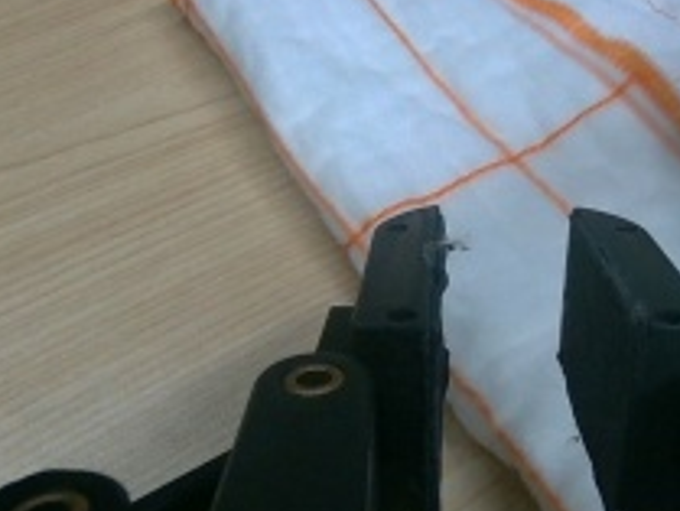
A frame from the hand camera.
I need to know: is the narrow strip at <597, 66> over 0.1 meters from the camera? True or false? true
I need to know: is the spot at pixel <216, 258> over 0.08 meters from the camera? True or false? true
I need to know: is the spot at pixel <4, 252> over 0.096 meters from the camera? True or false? true
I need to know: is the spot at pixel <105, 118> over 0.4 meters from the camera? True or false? false
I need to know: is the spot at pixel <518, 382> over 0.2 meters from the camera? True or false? false
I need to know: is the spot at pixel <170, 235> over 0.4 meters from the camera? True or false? false
